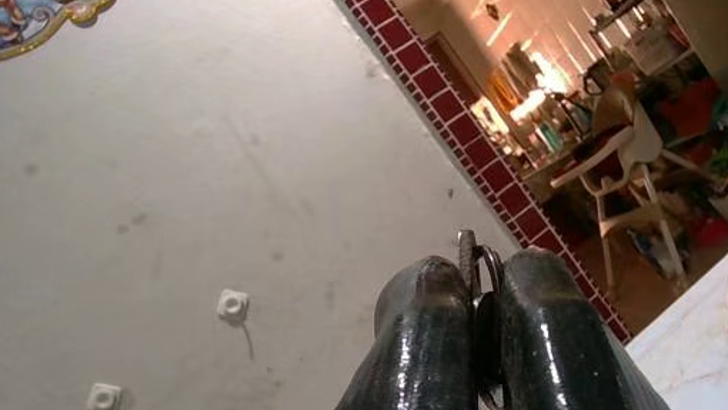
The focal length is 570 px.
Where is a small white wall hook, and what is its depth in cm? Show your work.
Position in the image: (231, 305)
Edge pixels: (228, 325), (237, 290)
Span in pixels = √((237 − 228)² + (325 − 290)²) = 36 px
True span ≈ 5.5 cm
Depth = focal length × true span ÷ span in pixels = 570 × 5.5 ÷ 36 = 87.1 cm
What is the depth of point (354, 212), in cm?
93.2
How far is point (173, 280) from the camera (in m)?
0.88
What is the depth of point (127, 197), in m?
0.87
